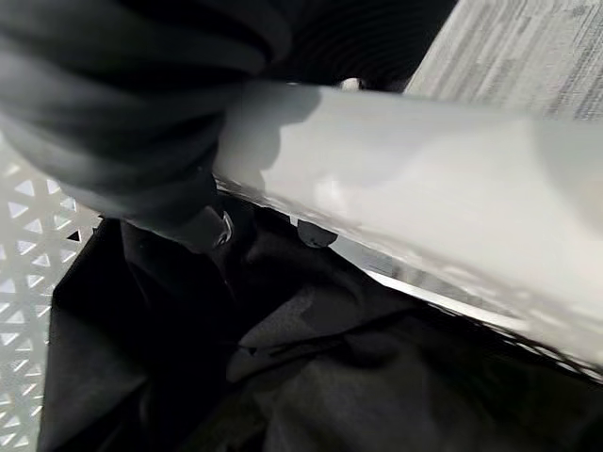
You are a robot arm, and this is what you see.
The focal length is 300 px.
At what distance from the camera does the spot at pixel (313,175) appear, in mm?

76 mm.

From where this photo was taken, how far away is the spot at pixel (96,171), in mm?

66 mm.

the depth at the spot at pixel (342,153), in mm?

70 mm.

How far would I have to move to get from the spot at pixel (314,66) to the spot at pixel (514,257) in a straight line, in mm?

58 mm.

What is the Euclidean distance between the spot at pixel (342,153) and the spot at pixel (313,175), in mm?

10 mm.

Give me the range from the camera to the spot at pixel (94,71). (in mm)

50 mm.

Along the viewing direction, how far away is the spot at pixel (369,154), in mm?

67 mm.

